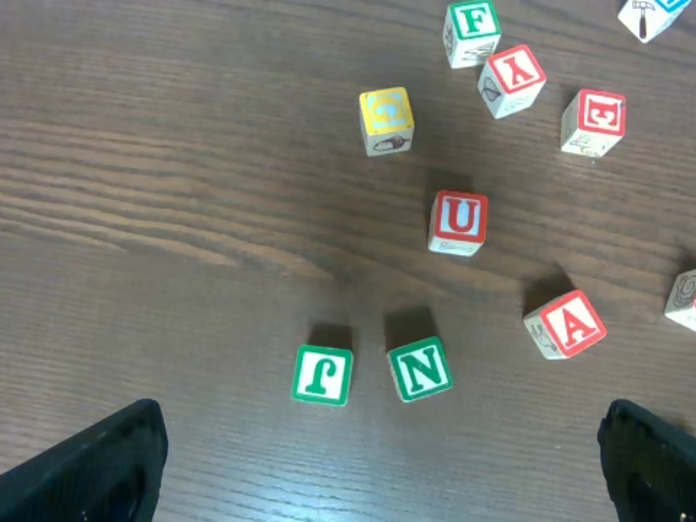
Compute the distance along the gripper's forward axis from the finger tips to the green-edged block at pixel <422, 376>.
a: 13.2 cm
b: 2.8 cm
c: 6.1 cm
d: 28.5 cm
a
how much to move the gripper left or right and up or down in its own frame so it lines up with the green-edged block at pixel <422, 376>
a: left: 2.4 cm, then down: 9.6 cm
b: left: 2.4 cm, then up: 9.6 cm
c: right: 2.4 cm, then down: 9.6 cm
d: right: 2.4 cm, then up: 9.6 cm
c
